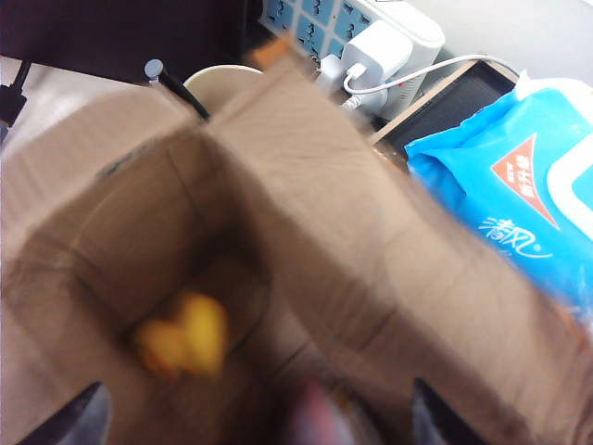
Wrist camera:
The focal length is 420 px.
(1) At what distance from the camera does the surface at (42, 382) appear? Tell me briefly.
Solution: Approximately 157 mm.
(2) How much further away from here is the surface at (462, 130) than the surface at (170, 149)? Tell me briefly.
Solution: 33 mm, approximately.
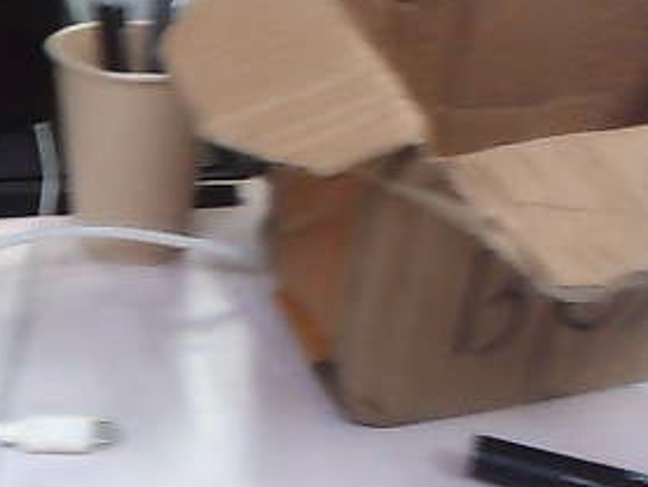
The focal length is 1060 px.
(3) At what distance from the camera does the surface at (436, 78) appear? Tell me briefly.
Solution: Approximately 418 mm.
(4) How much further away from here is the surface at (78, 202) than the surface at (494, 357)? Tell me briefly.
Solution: 83 mm, approximately.
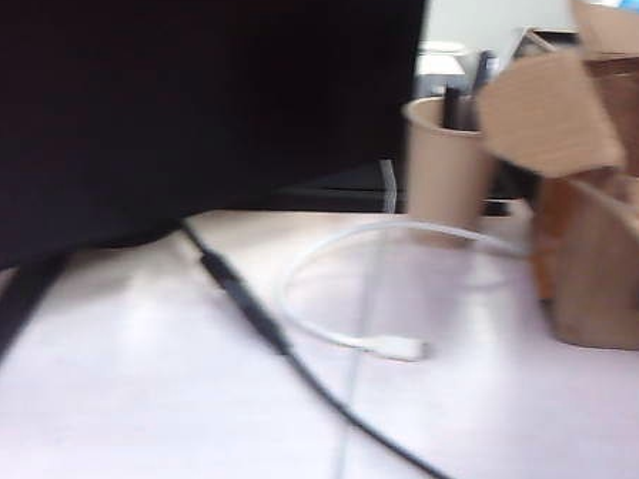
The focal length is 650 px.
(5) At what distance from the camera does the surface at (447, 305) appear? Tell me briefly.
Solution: Approximately 408 mm.
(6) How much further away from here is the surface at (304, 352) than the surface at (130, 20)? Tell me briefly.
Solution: 50 mm, approximately.
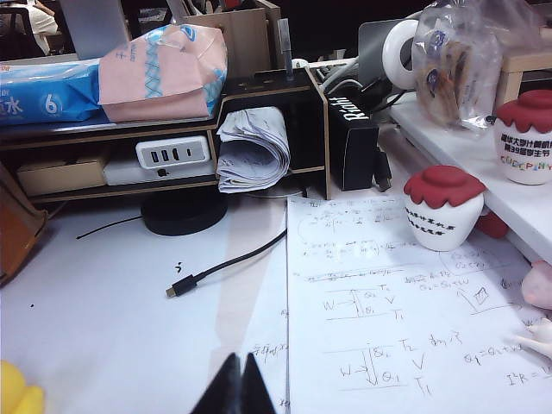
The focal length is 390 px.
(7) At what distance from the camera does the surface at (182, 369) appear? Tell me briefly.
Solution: Approximately 283 mm.
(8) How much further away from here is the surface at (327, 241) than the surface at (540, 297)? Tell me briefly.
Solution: 106 mm, approximately.
